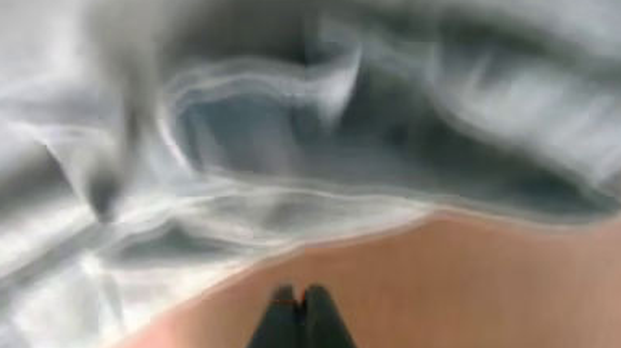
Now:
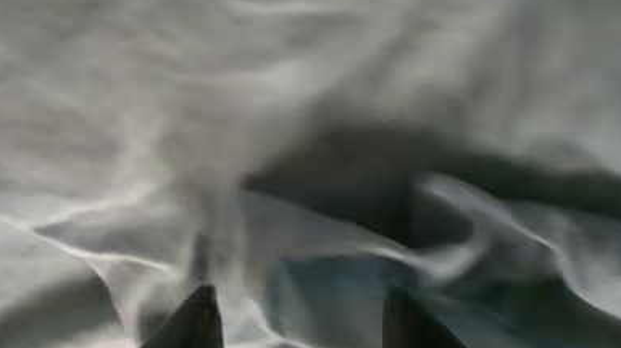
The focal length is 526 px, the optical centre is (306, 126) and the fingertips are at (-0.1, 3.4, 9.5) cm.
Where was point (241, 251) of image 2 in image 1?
[164, 107]
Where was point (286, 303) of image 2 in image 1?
[206, 146]
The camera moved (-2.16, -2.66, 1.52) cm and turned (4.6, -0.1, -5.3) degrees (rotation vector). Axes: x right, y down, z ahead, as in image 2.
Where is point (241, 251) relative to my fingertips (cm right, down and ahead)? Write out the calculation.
Same point in image 1: (164, 107)
Lens distortion: small
With the camera's turn undone = (164, 107) rotated by (-4.6, 0.1, 5.3) degrees = (165, 136)
Parallax in y = 136 − 251 = -115 px
Pixels from centre = 136 − 126 = 10 px
Depth = (focal length × move down − pixels from centre × move ahead) / parallax = (526 × (-2.66) − 10 × 1.52) / (-115) = (-1399.16 − 15.2) / (-115) = -1414.36 / (-115) = 12.3 cm
Right of the camera = (x − centre x) × depth / focal length = (241 − 306) × 12.3 / 526 = -1.5 cm
Down from the camera = (y − centre y) × depth / focal length = (251 − 126) × 12.3 / 526 = 2.9 cm
Offset = (right, down, depth) − fingertips = (-1.5, 2.9, 12.3) − (-0.1, 3.4, 9.5) = (-1.4, -0.5, 2.8) cm
Between the fingers? no
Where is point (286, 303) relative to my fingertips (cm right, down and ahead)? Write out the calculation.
Same point in image 1: (206, 146)
Lens distortion: small
With the camera's turn undone = (206, 146) rotated by (-4.6, 0.1, 5.3) degrees = (203, 179)
Parallax in y = 179 − 303 = -124 px
Pixels from centre = 179 − 126 = 53 px
Depth = (focal length × move down − pixels from centre × move ahead) / parallax = (526 × (-2.66) − 53 × 1.52) / (-124) = (-1399.16 − 80.56) / (-124) = -1479.72 / (-124) = 11.9 cm
Right of the camera = (x − centre x) × depth / focal length = (286 − 306) × 11.9 / 526 = -0.5 cm
Down from the camera = (y − centre y) × depth / focal length = (303 − 126) × 11.9 / 526 = 4.0 cm
Offset = (right, down, depth) − fingertips = (-0.5, 4.0, 11.9) − (-0.1, 3.4, 9.5) = (-0.4, 0.6, 2.4) cm
Between the fingers? no
